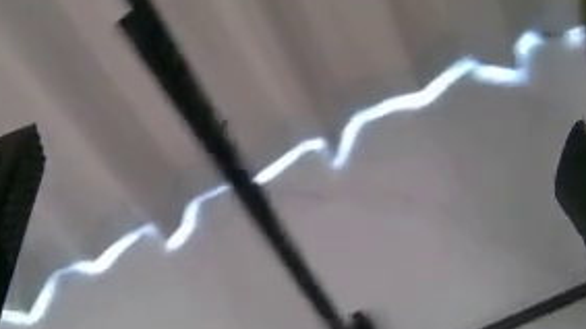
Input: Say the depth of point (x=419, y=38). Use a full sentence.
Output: As far as I can tell, point (x=419, y=38) is 1.43 meters from the camera.
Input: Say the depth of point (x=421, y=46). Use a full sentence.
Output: As far as I can tell, point (x=421, y=46) is 1.45 meters from the camera.
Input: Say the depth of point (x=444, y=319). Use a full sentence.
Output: As far as I can tell, point (x=444, y=319) is 1.09 meters from the camera.
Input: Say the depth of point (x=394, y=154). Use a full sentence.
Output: As far as I can tell, point (x=394, y=154) is 1.40 meters from the camera.
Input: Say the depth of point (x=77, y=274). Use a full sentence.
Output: As far as I can tell, point (x=77, y=274) is 1.50 meters from the camera.
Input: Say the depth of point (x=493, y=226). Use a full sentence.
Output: As far as I can tell, point (x=493, y=226) is 1.19 meters from the camera.
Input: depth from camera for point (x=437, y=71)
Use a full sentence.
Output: The range from the camera to point (x=437, y=71) is 1.49 meters.
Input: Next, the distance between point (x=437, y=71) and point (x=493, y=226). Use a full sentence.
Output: Going straight from point (x=437, y=71) to point (x=493, y=226) covers 0.44 meters.
